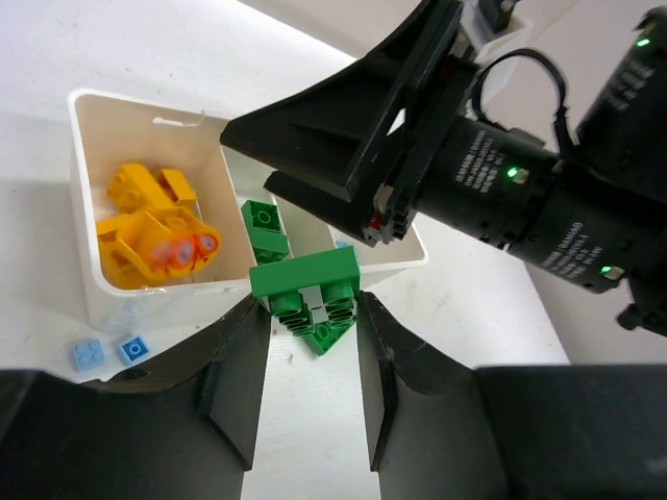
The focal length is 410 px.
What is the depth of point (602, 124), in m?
0.160
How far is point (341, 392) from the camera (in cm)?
37.8
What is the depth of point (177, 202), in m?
0.327
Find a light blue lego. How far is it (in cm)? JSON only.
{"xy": [89, 356], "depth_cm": 26.2}
